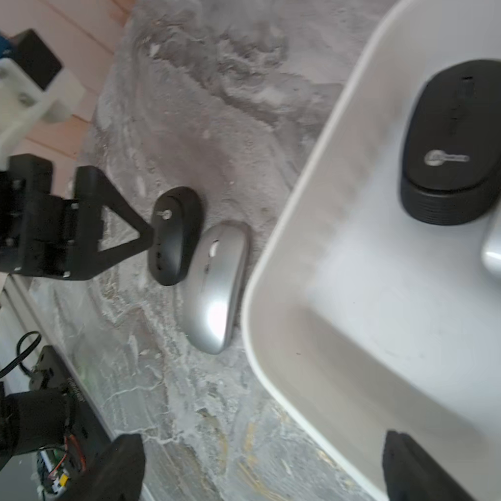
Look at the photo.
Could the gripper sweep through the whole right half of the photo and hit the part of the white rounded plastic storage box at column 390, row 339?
yes
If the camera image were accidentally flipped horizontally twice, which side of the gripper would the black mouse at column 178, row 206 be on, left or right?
left
